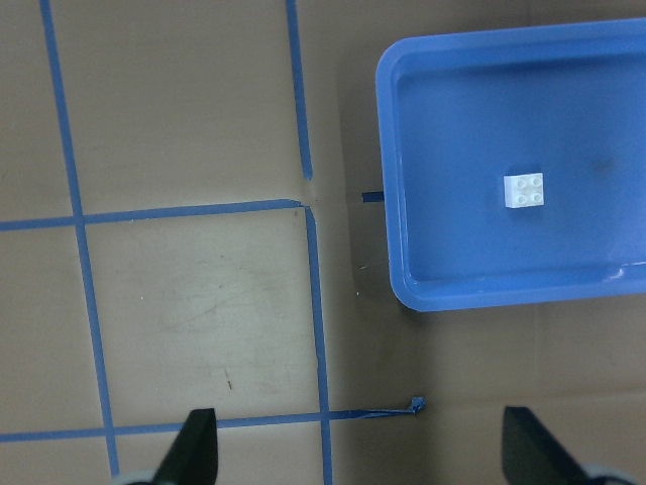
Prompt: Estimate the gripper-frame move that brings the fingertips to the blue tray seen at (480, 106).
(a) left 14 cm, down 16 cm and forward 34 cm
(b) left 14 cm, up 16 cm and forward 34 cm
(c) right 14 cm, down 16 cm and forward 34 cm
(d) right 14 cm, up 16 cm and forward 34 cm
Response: (d) right 14 cm, up 16 cm and forward 34 cm

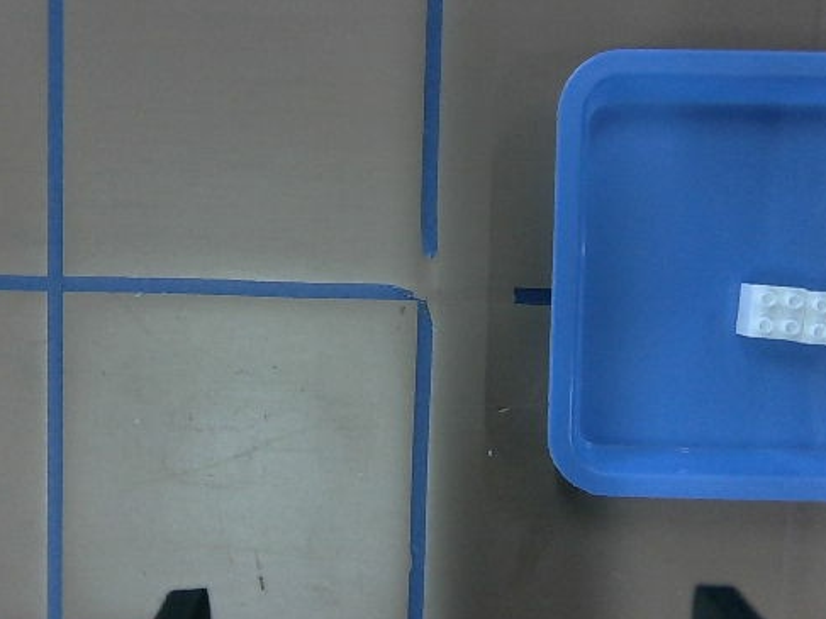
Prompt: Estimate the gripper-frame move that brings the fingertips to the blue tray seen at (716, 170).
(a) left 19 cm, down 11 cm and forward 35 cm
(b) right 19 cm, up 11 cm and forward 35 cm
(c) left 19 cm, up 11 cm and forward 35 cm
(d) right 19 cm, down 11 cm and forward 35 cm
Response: (b) right 19 cm, up 11 cm and forward 35 cm

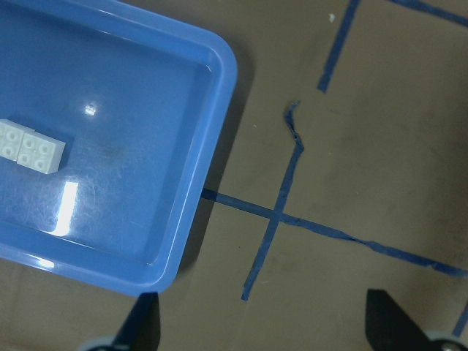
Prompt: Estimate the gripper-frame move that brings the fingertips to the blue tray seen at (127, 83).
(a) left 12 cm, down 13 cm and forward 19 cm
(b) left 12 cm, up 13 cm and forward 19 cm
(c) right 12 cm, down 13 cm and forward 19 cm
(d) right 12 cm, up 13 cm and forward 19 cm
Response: (b) left 12 cm, up 13 cm and forward 19 cm

